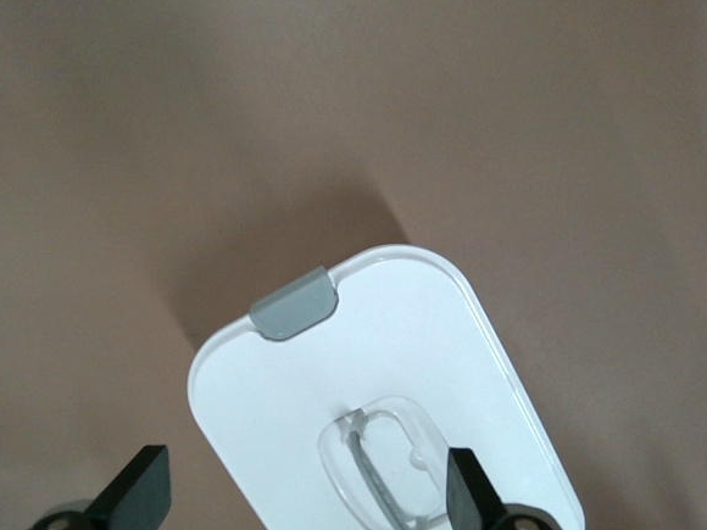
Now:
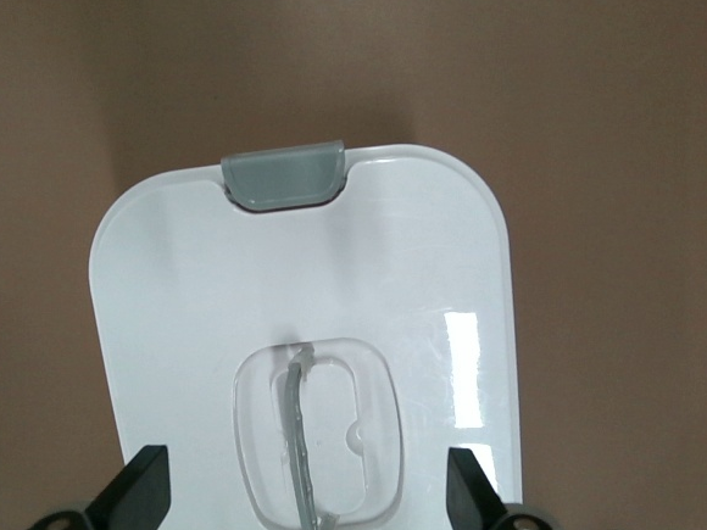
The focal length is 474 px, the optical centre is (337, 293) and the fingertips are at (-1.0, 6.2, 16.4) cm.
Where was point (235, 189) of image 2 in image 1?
[266, 330]
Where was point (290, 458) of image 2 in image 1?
[373, 493]
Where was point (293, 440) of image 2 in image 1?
[369, 482]
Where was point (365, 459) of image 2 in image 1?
[430, 471]
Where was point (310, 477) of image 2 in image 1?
[394, 498]
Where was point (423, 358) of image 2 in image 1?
[442, 391]
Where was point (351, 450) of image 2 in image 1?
[417, 469]
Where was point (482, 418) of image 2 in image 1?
[500, 417]
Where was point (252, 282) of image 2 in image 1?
[303, 384]
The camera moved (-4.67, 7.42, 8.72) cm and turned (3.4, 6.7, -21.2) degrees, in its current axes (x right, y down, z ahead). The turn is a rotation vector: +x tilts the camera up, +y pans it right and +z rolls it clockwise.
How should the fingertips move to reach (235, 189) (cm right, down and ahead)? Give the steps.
Match in image 1: (266, 330)
Lens distortion: small
Without the rotation = (266, 330) rotated by (-3.4, -6.7, 21.2) degrees = (195, 320)
Parallax in y = 320 - 189 = 131 px
Pixels from centre = 320 - 293 = 27 px
Depth = (focal length * move down - pixels from centre * move ahead) / parallax = (474 * 7.42 - 27 * 8.72) / 131 = (3517.08 - 235.44) / 131 = 3281.64 / 131 = 25.1 cm
Right of the camera = (x - centre x) * depth / focal length = (235 - 337) * 25.1 / 474 = -5.4 cm
Down from the camera = (y - centre y) * depth / focal length = (189 - 293) * 25.1 / 474 = -5.5 cm
Offset = (right, down, depth) - fingertips = (-5.4, -5.5, 25.1) - (-1.0, 6.2, 16.4) = (-4.4, -11.7, 8.7) cm
Between the fingers? no
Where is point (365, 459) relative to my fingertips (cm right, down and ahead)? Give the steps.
Match in image 1: (430, 471)
Lens distortion: small
Without the rotation = (430, 471) rotated by (-3.4, -6.7, 21.2) degrees = (300, 514)
Parallax in x = 300 - 365 = -65 px
Pixels from centre = 300 - 337 = -37 px
Depth = (focal length * move right - pixels from centre * move ahead) / parallax = (474 * (-4.67) - (-37) * 8.72) / (-65) = (-2213.58 - (-322.64)) / (-65) = -1890.94 / (-65) = 29.1 cm
Right of the camera = (x - centre x) * depth / focal length = (365 - 337) * 29.1 / 474 = 1.7 cm
Down from the camera = (y - centre y) * depth / focal length = (459 - 293) * 29.1 / 474 = 10.2 cm
Offset = (right, down, depth) - fingertips = (1.7, 10.2, 29.1) - (-1.0, 6.2, 16.4) = (2.7, 4.0, 12.7) cm
Between the fingers? no
